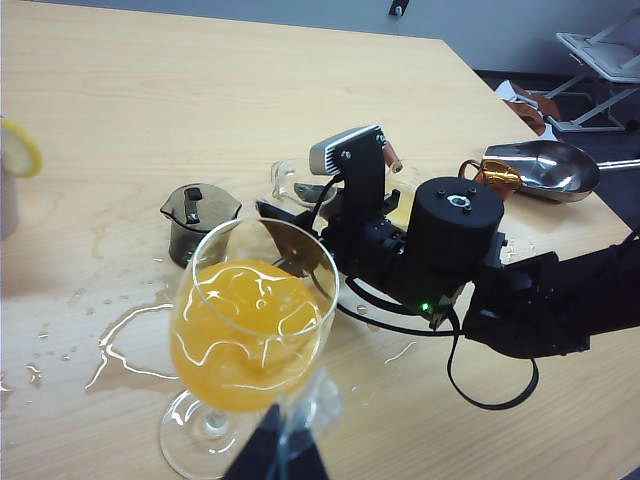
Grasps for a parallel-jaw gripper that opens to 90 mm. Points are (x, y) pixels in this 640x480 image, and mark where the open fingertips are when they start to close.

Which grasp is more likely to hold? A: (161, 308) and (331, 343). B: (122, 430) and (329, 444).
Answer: A

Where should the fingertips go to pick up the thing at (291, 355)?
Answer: [[167, 308], [325, 347]]

